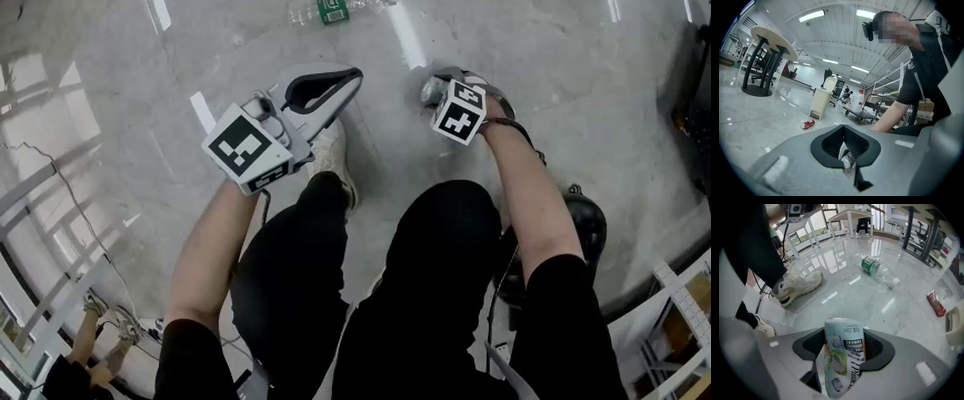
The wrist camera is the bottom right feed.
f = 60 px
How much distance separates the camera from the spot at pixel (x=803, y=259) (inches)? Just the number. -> 26.5
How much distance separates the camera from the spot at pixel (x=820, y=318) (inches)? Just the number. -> 7.4
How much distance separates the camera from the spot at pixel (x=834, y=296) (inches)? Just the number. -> 8.6
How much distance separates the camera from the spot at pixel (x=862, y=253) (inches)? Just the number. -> 14.5
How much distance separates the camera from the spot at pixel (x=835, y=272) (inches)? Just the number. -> 11.6
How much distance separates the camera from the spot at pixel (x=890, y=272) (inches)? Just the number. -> 8.8
